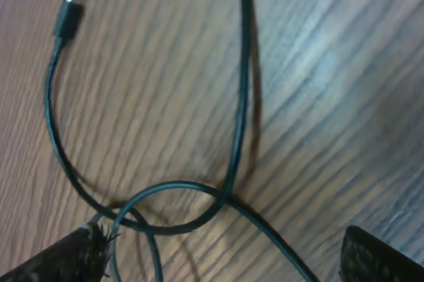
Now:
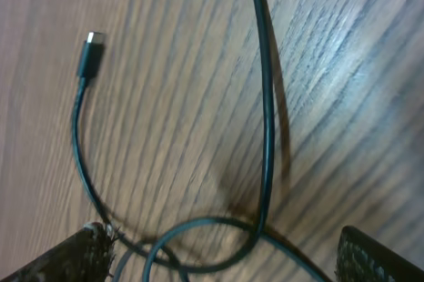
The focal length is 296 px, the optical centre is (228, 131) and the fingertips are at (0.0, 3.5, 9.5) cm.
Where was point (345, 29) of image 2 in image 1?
[320, 13]
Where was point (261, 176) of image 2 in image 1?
[231, 148]
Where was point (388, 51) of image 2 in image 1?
[357, 36]
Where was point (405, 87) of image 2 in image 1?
[368, 71]
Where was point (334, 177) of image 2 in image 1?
[298, 150]
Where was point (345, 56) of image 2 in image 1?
[318, 38]
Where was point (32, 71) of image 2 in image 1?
[2, 26]
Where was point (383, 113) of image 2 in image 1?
[347, 93]
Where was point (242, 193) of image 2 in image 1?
[213, 161]
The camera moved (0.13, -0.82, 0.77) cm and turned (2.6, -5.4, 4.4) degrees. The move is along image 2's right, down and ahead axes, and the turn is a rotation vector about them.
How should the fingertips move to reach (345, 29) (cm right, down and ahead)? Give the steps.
Same point in image 1: (320, 13)
Lens distortion: small
Corrected for the turn = (320, 13) rotated by (-2.6, 5.4, -4.4) degrees = (341, 17)
Parallax in y = 17 - 29 = -12 px
Pixels from centre = 17 - 131 = -114 px
Depth = (focal length * move down - pixels from centre * move ahead) / parallax = (296 * (-0.82) - (-114) * 0.77) / (-12) = (-242.72 - (-87.78)) / (-12) = -154.94 / (-12) = 12.9 cm
Right of the camera = (x - centre x) * depth / focal length = (345 - 228) * 12.9 / 296 = 5.1 cm
Down from the camera = (y - centre y) * depth / focal length = (29 - 131) * 12.9 / 296 = -4.4 cm
Offset = (right, down, depth) - fingertips = (5.1, -4.4, 12.9) - (0.0, 3.5, 9.5) = (5.1, -7.9, 3.4) cm
Between the fingers? no
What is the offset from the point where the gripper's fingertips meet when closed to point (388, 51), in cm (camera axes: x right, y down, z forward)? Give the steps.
Same point in image 1: (357, 36)
Lens distortion: small
Corrected for the turn = (357, 36) rotated by (-2.6, 5.4, -4.4) degrees = (382, 36)
Parallax in y = 36 - 51 = -15 px
Pixels from centre = 36 - 131 = -95 px
Depth = (focal length * move down - pixels from centre * move ahead) / parallax = (296 * (-0.82) - (-95) * 0.77) / (-15) = (-242.72 - (-73.15)) / (-15) = -169.57 / (-15) = 11.3 cm
Right of the camera = (x - centre x) * depth / focal length = (388 - 228) * 11.3 / 296 = 6.1 cm
Down from the camera = (y - centre y) * depth / focal length = (51 - 131) * 11.3 / 296 = -3.1 cm
Offset = (right, down, depth) - fingertips = (6.1, -3.1, 11.3) - (0.0, 3.5, 9.5) = (6.1, -6.6, 1.8) cm
Between the fingers? no
